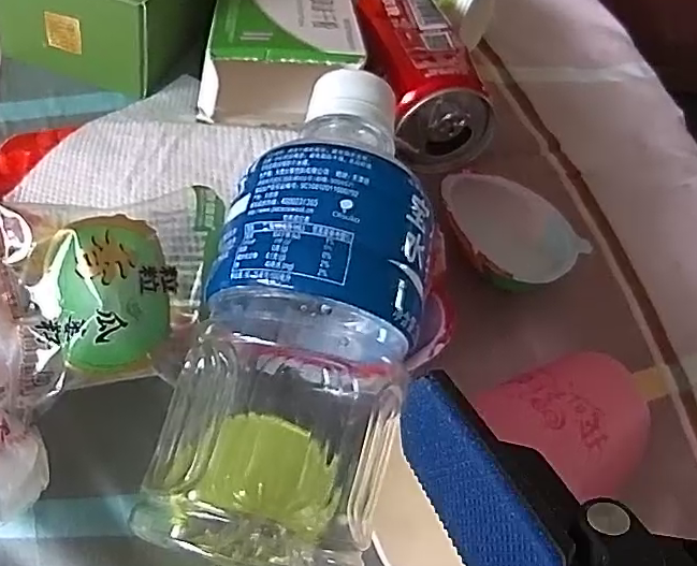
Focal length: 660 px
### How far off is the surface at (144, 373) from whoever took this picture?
7.9 in

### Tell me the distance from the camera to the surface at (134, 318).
7.7 in

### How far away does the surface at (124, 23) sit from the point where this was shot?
11.1 in

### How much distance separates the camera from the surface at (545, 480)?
3.6 in

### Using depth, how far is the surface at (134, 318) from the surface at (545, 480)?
5.6 in

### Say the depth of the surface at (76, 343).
7.4 in

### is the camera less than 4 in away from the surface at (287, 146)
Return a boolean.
false

